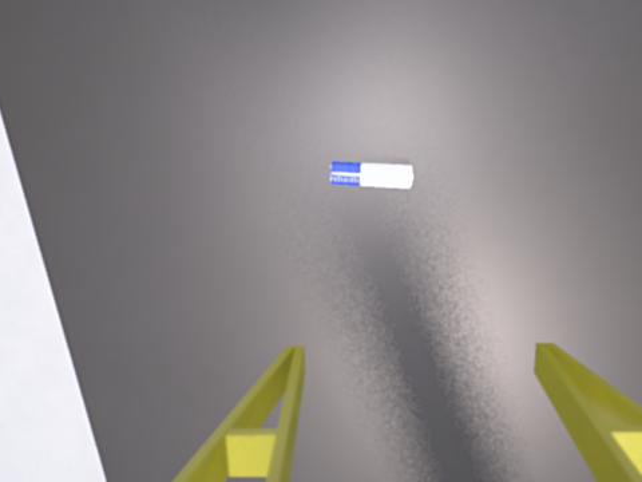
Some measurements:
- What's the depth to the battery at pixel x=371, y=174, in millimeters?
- It's roughly 370 millimeters from the lens.
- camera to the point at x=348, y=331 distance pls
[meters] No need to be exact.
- That's 0.41 meters.
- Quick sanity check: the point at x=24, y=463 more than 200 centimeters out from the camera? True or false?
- False.
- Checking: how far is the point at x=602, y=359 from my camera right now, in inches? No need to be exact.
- The camera is 16 inches from the point at x=602, y=359.
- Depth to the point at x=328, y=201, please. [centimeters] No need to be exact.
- Maybe 39 centimeters.
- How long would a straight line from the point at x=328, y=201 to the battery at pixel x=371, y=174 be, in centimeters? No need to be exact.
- The distance is about 4 centimeters.
